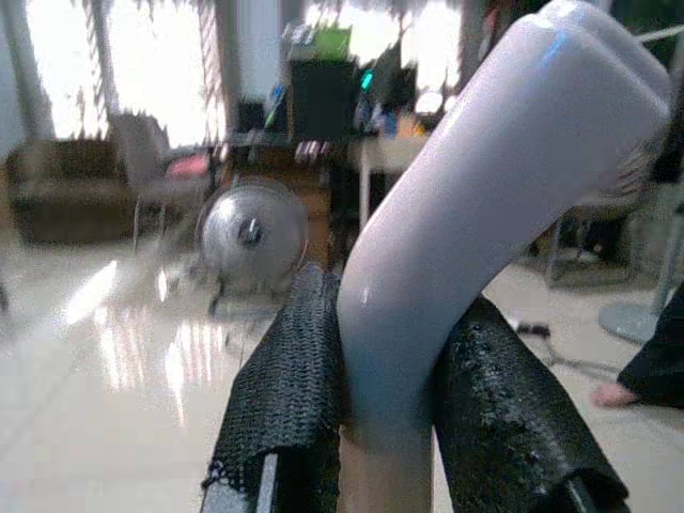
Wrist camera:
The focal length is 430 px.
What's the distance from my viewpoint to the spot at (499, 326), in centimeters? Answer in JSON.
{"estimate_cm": 7.4}
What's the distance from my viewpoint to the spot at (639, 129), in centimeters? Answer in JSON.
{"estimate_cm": 6.6}
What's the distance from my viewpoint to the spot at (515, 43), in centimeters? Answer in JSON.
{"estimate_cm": 6.7}
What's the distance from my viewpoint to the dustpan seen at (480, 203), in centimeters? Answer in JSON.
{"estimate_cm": 6.7}
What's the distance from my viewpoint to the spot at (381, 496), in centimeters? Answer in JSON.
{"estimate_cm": 8.8}
